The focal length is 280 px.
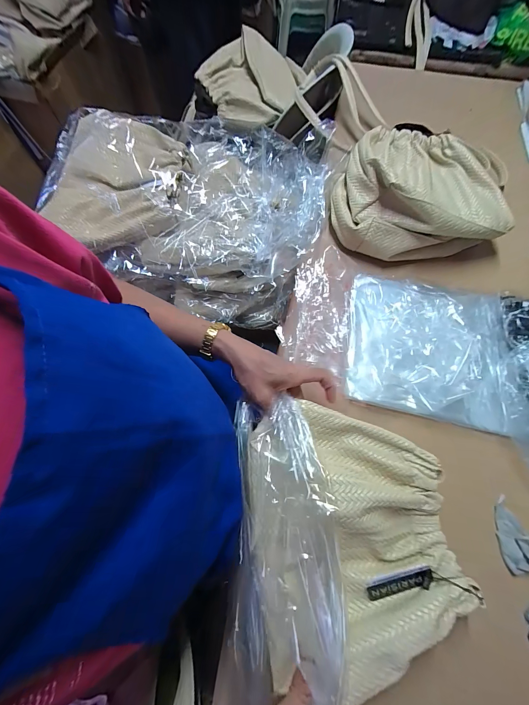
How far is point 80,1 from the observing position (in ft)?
3.768

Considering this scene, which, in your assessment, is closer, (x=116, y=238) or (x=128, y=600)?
(x=128, y=600)

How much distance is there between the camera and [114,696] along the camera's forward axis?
0.345 m

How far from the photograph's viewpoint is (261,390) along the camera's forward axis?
1.121ft

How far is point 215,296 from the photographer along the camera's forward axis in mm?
560

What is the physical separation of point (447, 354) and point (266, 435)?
0.317 m

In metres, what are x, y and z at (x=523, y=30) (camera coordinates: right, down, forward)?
(0.754, -0.937, 0.829)

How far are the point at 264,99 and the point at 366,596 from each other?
1065 millimetres

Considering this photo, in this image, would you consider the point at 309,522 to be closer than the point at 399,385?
Yes

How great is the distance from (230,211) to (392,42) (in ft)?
2.951

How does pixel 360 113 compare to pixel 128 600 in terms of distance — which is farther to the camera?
pixel 360 113

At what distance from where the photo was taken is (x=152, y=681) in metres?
0.371

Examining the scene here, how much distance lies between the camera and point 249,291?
543mm

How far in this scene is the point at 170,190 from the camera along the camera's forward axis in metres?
0.520

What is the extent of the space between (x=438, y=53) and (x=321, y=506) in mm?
1392

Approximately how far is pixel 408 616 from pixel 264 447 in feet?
0.723

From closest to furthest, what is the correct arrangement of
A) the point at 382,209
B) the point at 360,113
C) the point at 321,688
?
the point at 321,688 < the point at 382,209 < the point at 360,113

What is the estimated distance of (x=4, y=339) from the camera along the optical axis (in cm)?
15.1

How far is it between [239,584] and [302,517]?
0.351 ft

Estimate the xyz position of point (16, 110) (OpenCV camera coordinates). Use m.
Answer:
(-1.009, -0.983, 1.157)

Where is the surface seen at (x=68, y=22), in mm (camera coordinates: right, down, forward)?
(-789, -1327, 1144)

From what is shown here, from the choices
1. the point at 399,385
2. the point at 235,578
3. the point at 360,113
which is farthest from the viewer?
the point at 360,113

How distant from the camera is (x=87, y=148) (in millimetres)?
570
